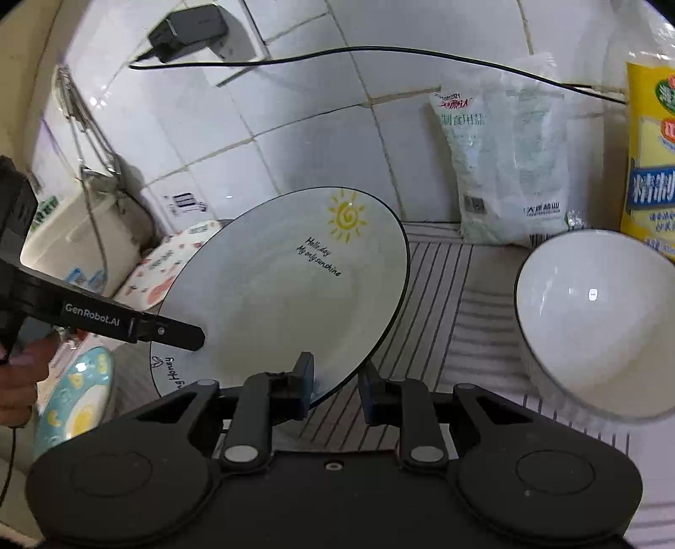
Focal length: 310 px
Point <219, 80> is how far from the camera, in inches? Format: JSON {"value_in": 10.8}
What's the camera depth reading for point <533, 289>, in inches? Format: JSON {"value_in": 6.0}
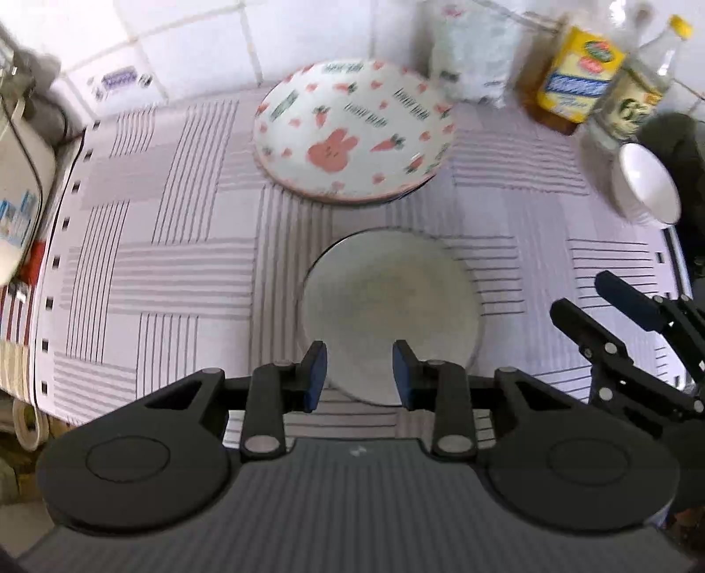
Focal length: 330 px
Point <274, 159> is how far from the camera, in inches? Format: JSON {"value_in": 11.4}
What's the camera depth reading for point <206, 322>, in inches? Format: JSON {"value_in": 10.9}
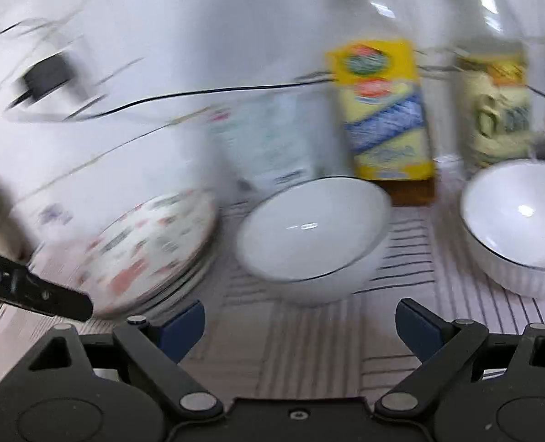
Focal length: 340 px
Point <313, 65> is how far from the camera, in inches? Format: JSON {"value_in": 12.6}
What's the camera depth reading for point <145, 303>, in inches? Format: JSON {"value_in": 11.9}
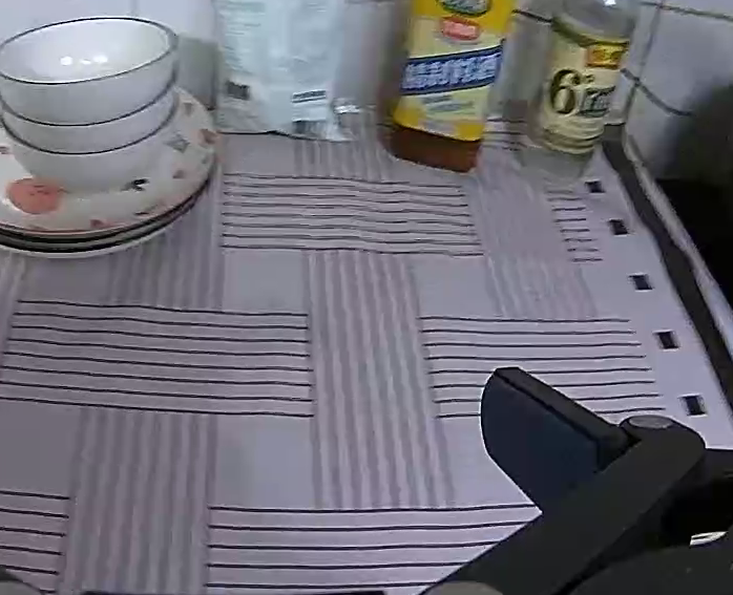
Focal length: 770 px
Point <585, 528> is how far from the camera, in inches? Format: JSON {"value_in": 2.9}
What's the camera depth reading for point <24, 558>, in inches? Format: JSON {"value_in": 14.5}
